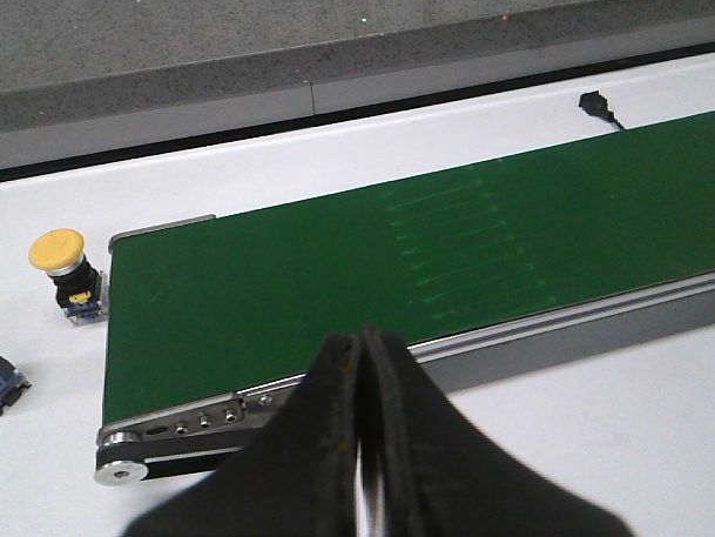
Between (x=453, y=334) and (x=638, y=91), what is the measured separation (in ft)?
1.403

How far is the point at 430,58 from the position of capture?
1.916ft

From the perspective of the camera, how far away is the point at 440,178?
17.85 inches

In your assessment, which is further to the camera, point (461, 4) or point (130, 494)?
point (461, 4)

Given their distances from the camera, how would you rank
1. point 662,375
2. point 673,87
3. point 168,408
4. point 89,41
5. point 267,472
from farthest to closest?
point 673,87 > point 89,41 > point 662,375 > point 168,408 > point 267,472

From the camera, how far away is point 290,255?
41.1 cm

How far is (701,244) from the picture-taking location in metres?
0.398

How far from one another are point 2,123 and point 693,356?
61.8 cm

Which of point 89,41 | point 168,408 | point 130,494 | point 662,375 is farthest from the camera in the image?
point 89,41

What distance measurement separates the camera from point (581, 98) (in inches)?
24.05

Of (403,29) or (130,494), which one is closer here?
(130,494)

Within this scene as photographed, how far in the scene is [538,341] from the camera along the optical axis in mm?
390

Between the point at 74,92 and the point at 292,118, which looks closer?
the point at 74,92

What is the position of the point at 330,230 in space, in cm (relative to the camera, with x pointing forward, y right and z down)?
(42.4, -2.0, -2.8)

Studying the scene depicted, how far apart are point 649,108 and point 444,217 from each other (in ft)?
1.077

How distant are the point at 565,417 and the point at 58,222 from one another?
466 mm

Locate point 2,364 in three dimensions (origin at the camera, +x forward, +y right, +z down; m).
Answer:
(0.407, -0.245, 0.066)

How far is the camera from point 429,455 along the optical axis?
70 mm

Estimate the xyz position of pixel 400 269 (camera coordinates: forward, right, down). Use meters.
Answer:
(0.397, 0.030, 0.001)

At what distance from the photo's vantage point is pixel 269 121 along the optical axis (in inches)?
23.98

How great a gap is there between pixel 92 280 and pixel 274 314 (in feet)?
0.546

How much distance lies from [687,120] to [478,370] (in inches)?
11.15

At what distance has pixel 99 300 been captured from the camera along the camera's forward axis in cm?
45.4
